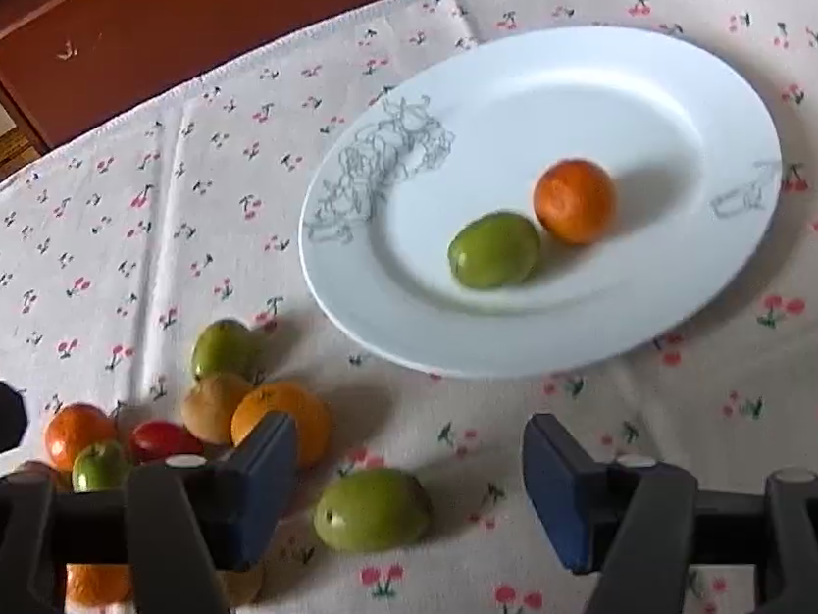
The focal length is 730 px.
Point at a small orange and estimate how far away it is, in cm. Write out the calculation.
Location: (576, 197)
Opposite edges: (542, 175), (609, 225)
Apparent size = sqrt((609 - 542)**2 + (225 - 175)**2) = 84 px
Actual size ~ 3.1 cm
Distance = focal length * actual size / apparent size = 730 * 3.1 / 84 = 26.9 cm
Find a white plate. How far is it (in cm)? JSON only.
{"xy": [462, 144], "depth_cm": 33.6}
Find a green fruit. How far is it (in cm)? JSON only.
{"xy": [369, 512], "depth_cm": 20.6}
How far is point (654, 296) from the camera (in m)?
0.24
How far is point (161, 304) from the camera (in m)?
0.34
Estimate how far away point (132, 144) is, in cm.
45.5
